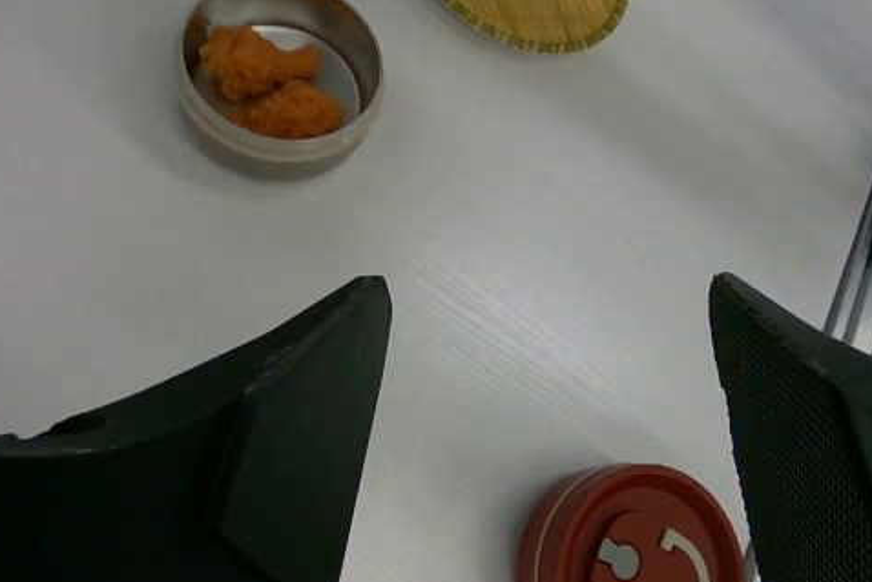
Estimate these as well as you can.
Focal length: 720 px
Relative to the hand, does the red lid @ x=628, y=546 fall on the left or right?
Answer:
right
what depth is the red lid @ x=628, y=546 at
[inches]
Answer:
14.5 in
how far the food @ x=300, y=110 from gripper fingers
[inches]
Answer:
11.7 in
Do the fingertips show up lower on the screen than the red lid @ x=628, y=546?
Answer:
no
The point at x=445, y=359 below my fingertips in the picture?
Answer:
yes
